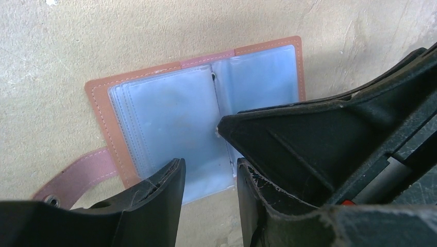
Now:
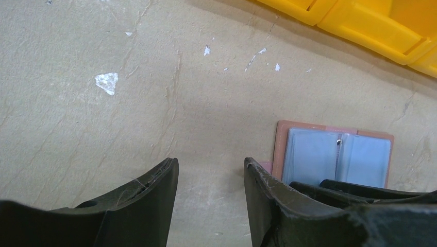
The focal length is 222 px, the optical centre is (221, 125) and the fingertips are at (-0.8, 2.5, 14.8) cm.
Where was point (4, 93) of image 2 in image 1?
out of view
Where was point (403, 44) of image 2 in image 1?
out of view
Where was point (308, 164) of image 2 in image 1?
[166, 125]
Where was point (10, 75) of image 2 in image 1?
out of view
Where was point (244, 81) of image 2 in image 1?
out of view
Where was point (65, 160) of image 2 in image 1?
out of view
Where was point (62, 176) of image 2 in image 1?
out of view
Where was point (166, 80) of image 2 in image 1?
out of view
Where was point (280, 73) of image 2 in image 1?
[61, 8]
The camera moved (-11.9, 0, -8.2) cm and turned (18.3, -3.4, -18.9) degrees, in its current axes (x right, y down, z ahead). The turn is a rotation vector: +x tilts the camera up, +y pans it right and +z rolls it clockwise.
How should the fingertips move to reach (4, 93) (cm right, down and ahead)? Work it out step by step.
Match in image 1: out of view, so can't triangulate
Depth by eye: about 15.2 cm
Right of the camera = (x - centre x) * depth / focal length = (4 - 221) * 15.2 / 222 = -14.9 cm
Down from the camera = (y - centre y) * depth / focal length = (93 - 125) * 15.2 / 222 = -2.2 cm
Offset = (right, down, depth) - fingertips = (-14.9, -2.2, 15.2) - (-0.8, 2.5, 14.8) = (-14.1, -4.7, 0.4) cm
Between the fingers? no
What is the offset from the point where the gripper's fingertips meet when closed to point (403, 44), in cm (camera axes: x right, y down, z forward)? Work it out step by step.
Match in image 1: out of view, so can't triangulate
Depth by eye: about 21.2 cm
Right of the camera: about 17.6 cm
Down from the camera: about -7.9 cm
Offset = (right, down, depth) - fingertips = (17.6, -7.9, 21.2) - (-0.8, 2.5, 14.8) = (18.4, -10.4, 6.4) cm
Between the fingers? no
